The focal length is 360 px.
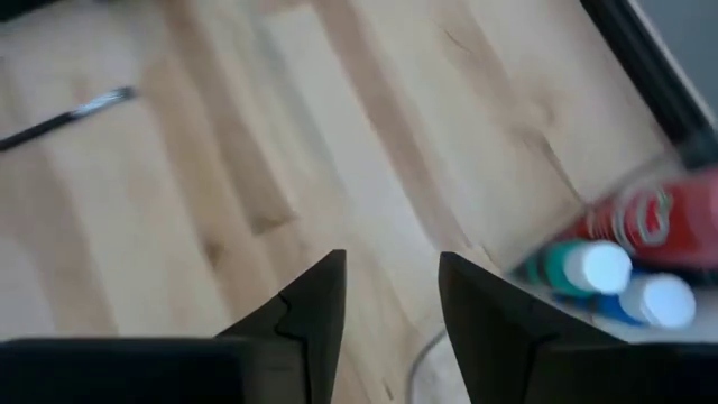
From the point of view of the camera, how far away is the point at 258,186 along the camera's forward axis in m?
0.31

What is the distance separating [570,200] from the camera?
306 mm

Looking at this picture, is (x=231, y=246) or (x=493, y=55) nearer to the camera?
(x=231, y=246)

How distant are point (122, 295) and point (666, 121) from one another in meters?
0.48

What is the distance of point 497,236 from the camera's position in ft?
0.99

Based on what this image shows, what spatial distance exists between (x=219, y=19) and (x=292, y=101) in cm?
10.9

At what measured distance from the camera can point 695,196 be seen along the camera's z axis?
0.19m

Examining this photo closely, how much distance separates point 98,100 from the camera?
32.9 cm

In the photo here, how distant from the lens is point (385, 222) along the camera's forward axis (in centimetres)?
30.6

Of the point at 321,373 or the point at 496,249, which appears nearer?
the point at 321,373

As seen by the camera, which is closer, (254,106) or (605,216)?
(605,216)

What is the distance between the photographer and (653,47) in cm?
31.3

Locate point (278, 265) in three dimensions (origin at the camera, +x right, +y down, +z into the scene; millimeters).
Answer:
(-67, 51, 302)

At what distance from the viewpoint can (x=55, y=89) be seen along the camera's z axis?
33.2cm

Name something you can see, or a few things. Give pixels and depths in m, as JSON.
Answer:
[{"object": "red bottle", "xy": [656, 219], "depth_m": 0.211}]

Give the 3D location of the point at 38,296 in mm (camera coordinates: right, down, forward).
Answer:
(-267, 77, 300)

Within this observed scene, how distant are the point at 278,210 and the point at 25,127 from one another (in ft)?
0.80

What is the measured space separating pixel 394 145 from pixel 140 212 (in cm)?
22.6
